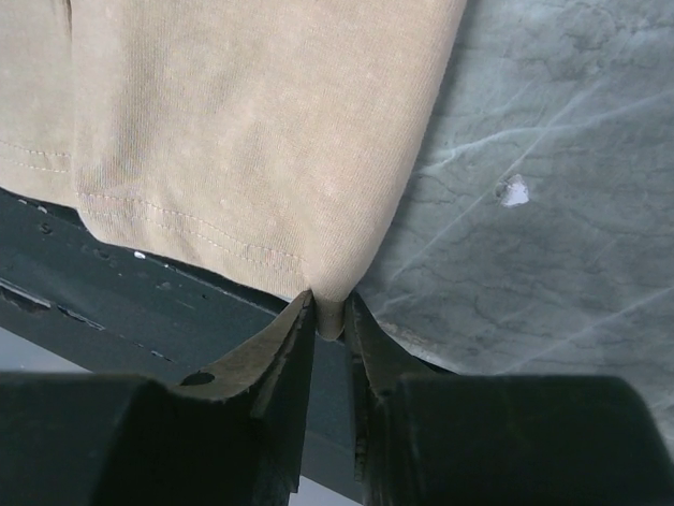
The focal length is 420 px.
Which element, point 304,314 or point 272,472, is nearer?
point 272,472

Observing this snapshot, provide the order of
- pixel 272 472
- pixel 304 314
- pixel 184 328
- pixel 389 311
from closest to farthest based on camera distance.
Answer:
pixel 272 472, pixel 304 314, pixel 389 311, pixel 184 328

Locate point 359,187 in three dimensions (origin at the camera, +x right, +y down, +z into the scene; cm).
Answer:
(0.6, -1.7, 11.2)

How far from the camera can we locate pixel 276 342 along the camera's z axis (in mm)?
97

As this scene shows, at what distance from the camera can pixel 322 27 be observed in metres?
0.097

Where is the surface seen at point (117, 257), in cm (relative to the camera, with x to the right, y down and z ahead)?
(-9.7, 0.2, 18.7)

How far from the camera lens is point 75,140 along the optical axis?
0.141m

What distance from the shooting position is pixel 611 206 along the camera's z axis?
0.099 meters

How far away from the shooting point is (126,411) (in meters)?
0.033

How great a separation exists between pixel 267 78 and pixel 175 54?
0.028 meters

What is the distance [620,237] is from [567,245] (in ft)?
0.040

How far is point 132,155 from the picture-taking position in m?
0.136

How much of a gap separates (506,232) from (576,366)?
0.053m

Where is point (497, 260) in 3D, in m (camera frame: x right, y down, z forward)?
(0.046, 0.002, 0.119)

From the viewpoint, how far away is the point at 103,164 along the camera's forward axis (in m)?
0.138

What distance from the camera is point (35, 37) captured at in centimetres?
13.1

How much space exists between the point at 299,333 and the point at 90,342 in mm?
186

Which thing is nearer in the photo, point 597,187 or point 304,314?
point 597,187

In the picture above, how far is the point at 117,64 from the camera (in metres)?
0.120

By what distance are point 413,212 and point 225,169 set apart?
58 millimetres

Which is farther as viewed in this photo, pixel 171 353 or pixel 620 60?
pixel 171 353

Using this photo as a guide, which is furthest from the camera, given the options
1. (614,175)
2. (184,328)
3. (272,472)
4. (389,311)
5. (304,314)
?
(184,328)
